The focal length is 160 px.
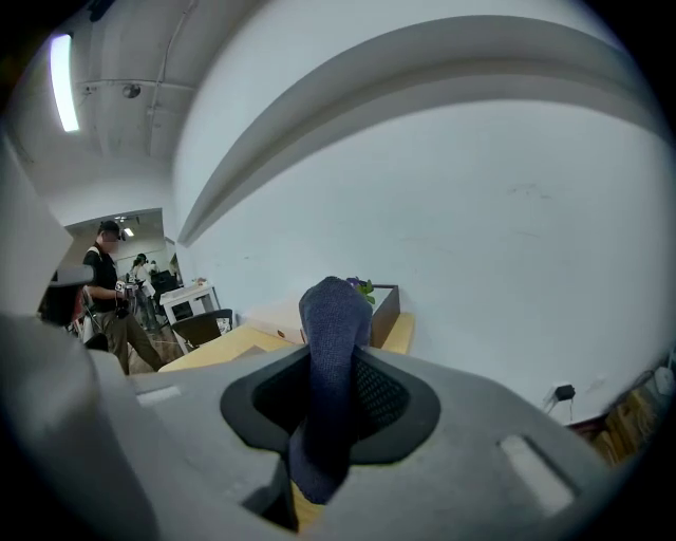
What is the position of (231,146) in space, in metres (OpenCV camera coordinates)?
(-0.428, -0.501, 0.490)

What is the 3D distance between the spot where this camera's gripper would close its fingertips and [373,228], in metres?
0.407

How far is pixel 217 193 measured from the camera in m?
0.884

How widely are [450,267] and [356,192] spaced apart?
0.340 metres

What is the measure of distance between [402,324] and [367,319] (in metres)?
0.365

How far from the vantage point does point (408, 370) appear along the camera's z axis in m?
0.067

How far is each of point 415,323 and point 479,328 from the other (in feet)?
0.624

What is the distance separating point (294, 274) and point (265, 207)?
0.346 metres

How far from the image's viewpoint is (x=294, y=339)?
0.401m

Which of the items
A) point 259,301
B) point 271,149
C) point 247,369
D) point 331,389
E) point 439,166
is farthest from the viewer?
point 259,301

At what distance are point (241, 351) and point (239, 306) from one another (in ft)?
3.049

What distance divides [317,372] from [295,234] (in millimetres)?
603

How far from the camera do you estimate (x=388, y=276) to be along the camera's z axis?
18.46 inches

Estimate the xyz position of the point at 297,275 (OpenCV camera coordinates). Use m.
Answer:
(-0.169, 0.031, 0.687)

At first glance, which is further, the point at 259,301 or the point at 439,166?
the point at 259,301

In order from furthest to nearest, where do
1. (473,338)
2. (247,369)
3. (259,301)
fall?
1. (259,301)
2. (473,338)
3. (247,369)

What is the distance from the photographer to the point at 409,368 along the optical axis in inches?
2.72

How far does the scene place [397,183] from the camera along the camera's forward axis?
384 mm

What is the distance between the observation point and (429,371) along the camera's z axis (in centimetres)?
6.4

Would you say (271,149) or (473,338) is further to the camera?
(271,149)

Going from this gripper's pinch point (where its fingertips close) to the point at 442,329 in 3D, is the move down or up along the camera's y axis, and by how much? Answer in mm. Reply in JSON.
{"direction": "down", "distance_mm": 129}

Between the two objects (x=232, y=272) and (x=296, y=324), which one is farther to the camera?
(x=232, y=272)

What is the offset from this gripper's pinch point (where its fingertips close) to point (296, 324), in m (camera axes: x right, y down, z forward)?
(-0.096, 0.094, 0.288)

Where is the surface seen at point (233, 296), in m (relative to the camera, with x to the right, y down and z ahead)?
(-0.849, 0.235, 1.187)

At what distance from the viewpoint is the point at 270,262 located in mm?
774

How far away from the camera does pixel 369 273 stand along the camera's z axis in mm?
502

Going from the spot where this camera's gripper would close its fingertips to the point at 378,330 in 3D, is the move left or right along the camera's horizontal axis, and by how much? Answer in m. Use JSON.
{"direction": "right", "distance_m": 0.101}
